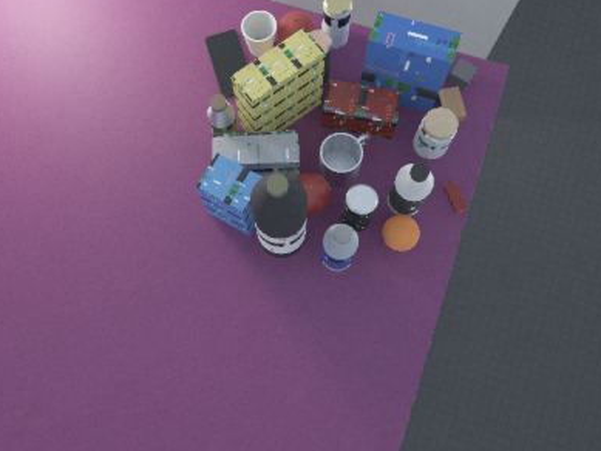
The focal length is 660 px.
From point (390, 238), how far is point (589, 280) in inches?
46.03

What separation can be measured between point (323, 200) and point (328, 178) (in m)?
0.056

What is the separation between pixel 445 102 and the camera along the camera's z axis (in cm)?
127.7

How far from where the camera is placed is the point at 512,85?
2261 millimetres

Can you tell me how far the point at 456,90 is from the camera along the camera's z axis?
4.210 ft

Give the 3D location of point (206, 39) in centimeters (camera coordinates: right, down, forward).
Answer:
(-19.4, -38.6, 132.5)

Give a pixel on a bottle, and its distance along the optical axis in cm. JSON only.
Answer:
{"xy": [410, 189], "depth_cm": 111.8}

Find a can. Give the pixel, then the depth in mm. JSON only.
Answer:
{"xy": [359, 207], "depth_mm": 1108}

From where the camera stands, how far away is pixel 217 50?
4.328ft

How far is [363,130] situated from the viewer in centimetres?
126.5

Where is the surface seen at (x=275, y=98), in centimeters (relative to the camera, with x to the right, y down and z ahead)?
(-4.3, -22.2, 112.8)

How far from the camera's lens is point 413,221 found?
119.1 cm

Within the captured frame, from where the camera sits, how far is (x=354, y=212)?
1111 millimetres

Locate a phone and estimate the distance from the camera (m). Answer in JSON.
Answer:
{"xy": [226, 59], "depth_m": 1.314}

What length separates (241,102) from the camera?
114.7 centimetres
